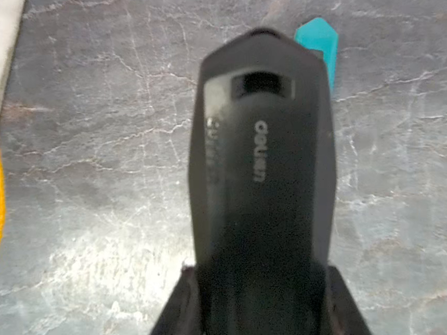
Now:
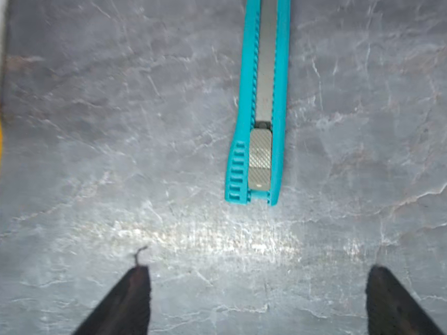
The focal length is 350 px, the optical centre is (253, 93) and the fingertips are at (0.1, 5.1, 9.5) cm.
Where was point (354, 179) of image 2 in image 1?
[385, 268]
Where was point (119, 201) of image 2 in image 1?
[121, 278]
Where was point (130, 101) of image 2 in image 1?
[145, 165]
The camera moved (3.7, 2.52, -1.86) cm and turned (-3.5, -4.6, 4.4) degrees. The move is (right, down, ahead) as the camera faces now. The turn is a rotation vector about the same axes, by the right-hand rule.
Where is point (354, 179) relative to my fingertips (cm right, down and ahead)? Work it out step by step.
Match in image 1: (385, 268)
Lens distortion: small
Without the rotation = (385, 268) rotated by (3.5, 4.6, -4.4) degrees = (426, 236)
Parallax in x = 426 − 354 = 72 px
Pixels from centre = 426 − 253 = 173 px
Depth = (focal length × move right − pixels from centre × move ahead) / parallax = (350 × 3.7 − 173 × (-1.86)) / 72 = (1295 − (-321.78)) / 72 = 1616.78 / 72 = 22.5 cm
Right of the camera ≈ 6.5 cm
Down from the camera ≈ 5.2 cm
Offset = (right, down, depth) − fingertips = (6.5, 5.2, 22.5) − (0.1, 5.1, 9.5) = (6.4, 0.1, 13.0) cm
Between the fingers? no
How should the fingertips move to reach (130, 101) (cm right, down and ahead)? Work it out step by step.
Match in image 1: (145, 165)
Lens distortion: small
Without the rotation = (145, 165) rotated by (3.5, 4.6, -4.4) degrees = (181, 148)
Parallax in x = 181 − 130 = 51 px
Pixels from centre = 181 − 253 = -72 px
Depth = (focal length × move right − pixels from centre × move ahead) / parallax = (350 × 3.7 − (-72) × (-1.86)) / 51 = (1295 − 133.92) / 51 = 1161.08 / 51 = 22.8 cm
Right of the camera = (x − centre x) × depth / focal length = (130 − 253) × 22.8 / 350 = -8.0 cm
Down from the camera = (y − centre y) × depth / focal length = (101 − 93) × 22.8 / 350 = 0.5 cm
Offset = (right, down, depth) − fingertips = (-8.0, 0.5, 22.8) − (0.1, 5.1, 9.5) = (-8.1, -4.6, 13.3) cm
Between the fingers? no
